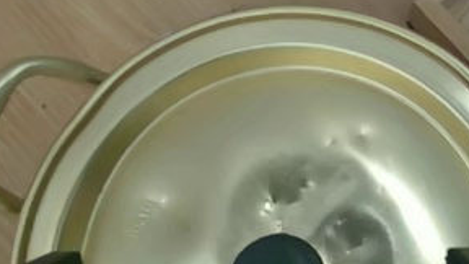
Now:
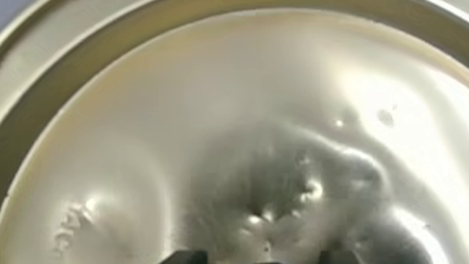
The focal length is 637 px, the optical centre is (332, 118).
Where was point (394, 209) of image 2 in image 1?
[325, 124]
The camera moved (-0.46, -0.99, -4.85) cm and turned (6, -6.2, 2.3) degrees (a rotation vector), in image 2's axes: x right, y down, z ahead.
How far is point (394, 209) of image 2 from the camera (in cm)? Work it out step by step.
Same point in image 1: (325, 124)
Lens distortion: small
Corrected for the turn = (325, 124) rotated by (-6, 6.2, -2.3) degrees = (396, 190)
Shift in y = 190 - 209 = -19 px
Pixels from centre = 190 - 118 = 72 px
Depth = (focal length * move down - pixels from centre * move ahead) / shift = (637 * (-0.99) - 72 * (-4.85)) / (-19) = (-630.63 - (-349.2)) / (-19) = -281.43 / (-19) = 14.8 cm
